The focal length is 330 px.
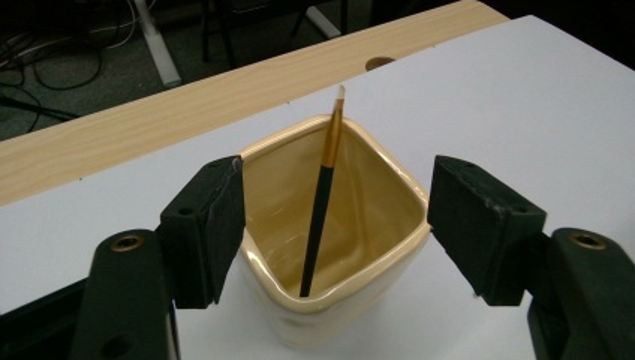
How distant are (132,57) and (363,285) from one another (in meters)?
1.599

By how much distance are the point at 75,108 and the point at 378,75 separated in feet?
4.266

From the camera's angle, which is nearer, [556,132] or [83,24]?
[556,132]

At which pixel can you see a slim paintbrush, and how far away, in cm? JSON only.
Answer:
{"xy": [321, 203], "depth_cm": 17.7}

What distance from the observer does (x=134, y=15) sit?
1530 millimetres

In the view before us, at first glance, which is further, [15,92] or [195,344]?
[15,92]

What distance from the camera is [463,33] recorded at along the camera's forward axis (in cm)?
45.9

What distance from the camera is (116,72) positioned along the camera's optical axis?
4.353 feet

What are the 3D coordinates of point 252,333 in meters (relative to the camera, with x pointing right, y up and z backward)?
(-0.043, -0.101, -0.213)

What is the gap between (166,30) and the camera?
150.3cm

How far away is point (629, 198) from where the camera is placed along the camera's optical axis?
0.937ft

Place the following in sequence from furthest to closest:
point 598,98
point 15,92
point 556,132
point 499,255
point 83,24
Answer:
point 83,24 → point 15,92 → point 598,98 → point 556,132 → point 499,255

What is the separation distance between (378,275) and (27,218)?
11.13 inches

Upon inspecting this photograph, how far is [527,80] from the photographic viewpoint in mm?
371

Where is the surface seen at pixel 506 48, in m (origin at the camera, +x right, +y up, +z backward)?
(0.237, 0.164, -0.403)

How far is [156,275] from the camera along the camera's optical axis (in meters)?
0.062

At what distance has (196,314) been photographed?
0.718ft

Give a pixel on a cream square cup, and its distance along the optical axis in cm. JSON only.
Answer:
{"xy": [337, 248], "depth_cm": 24.2}

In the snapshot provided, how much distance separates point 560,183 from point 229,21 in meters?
0.896
